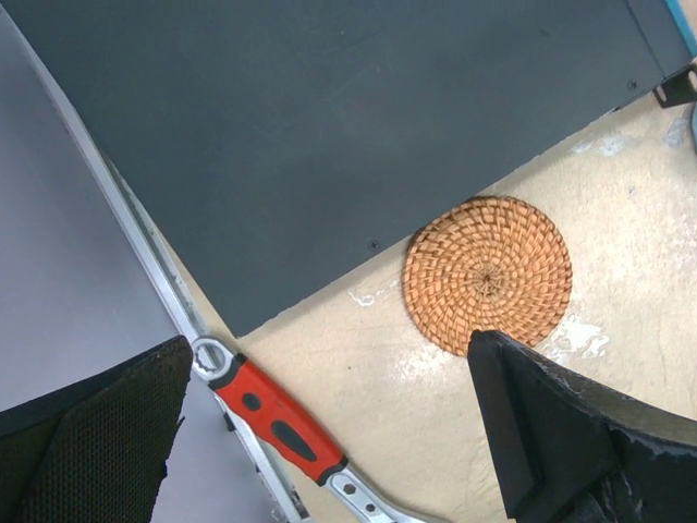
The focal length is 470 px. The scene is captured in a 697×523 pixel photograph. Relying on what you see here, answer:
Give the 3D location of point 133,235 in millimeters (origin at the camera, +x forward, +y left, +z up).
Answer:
(337, 153, 18)

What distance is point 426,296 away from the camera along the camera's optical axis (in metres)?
0.30

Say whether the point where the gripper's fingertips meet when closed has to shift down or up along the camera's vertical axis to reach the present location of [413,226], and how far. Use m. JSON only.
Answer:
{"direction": "up", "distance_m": 0.046}

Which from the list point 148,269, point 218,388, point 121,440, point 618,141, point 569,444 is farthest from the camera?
point 148,269

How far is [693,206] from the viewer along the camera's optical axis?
277 mm

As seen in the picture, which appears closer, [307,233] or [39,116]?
[307,233]

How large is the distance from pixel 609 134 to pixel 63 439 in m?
0.30

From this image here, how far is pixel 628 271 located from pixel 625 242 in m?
0.02

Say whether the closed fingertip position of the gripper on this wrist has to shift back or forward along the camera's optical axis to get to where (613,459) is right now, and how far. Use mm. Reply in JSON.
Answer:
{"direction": "back", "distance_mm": 79}

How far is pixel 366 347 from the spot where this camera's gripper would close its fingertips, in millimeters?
172

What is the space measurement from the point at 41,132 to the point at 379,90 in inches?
9.56

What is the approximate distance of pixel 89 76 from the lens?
0.26m

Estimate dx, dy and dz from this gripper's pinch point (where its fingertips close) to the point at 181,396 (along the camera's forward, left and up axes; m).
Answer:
(-0.008, 0.046, -0.014)

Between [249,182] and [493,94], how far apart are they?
5.38 inches

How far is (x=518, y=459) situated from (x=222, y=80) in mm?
227

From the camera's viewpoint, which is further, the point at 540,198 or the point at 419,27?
the point at 540,198

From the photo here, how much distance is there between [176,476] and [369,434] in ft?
0.44

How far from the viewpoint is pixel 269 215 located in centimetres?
26.1

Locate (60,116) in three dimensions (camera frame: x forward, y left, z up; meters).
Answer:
(0.347, 0.211, 0.106)

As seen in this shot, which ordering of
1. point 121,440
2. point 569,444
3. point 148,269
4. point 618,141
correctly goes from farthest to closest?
point 148,269 > point 618,141 > point 121,440 > point 569,444

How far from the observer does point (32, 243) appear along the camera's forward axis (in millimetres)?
286

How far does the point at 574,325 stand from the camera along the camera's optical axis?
0.983 feet

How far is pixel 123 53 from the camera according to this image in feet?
0.82

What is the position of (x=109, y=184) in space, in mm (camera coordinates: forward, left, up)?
(330, 167, 54)

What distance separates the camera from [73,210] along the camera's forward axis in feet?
1.07

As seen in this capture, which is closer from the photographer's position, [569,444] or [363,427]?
[569,444]

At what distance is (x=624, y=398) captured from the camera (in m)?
0.09
